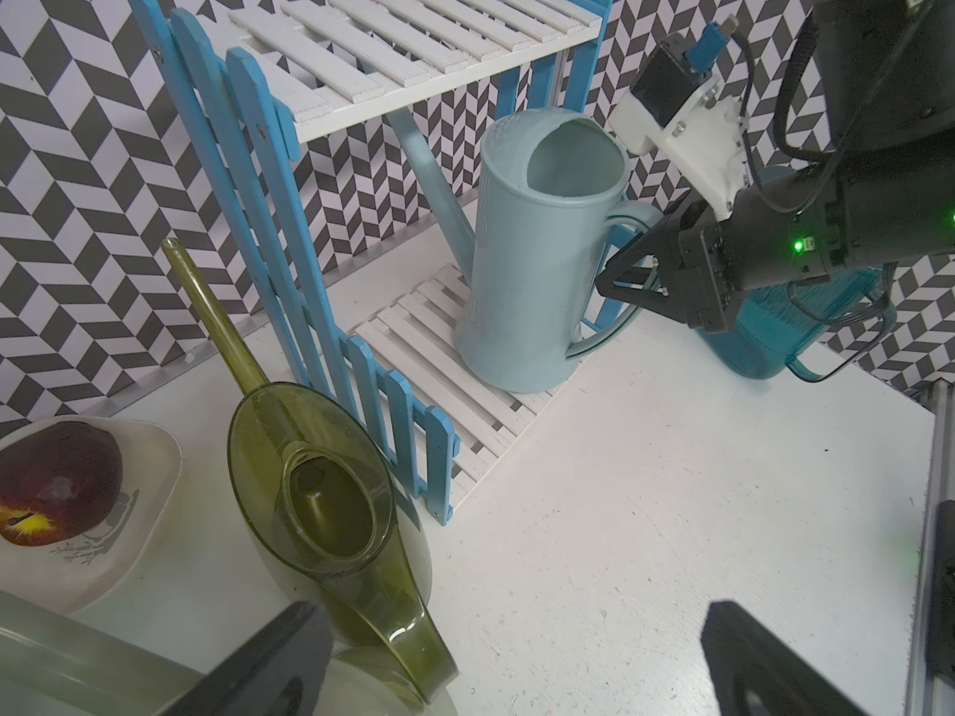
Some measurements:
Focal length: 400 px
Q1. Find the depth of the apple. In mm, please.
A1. 284

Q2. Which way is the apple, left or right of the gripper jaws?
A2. left

